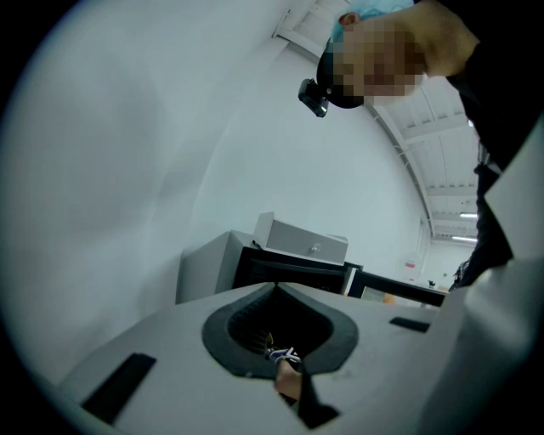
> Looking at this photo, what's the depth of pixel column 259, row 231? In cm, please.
approx. 30.6 cm
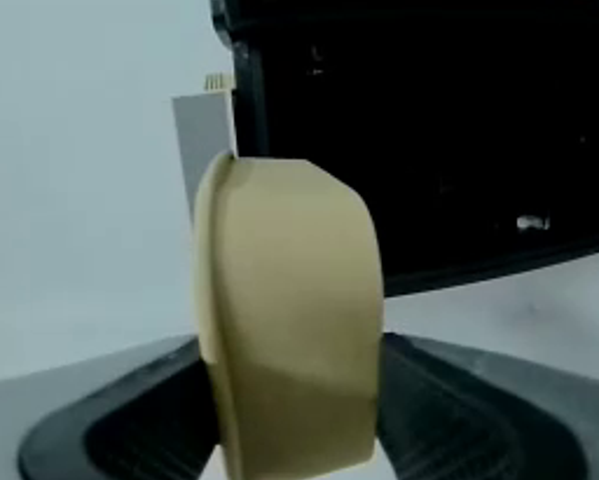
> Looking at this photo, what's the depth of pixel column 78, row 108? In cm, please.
approx. 61.1 cm
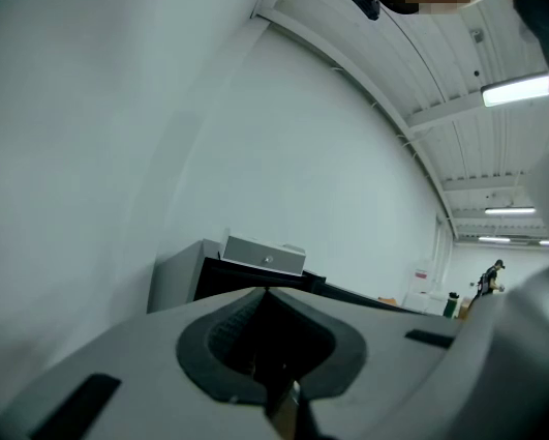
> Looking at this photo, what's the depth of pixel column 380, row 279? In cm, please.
approx. 126.4 cm
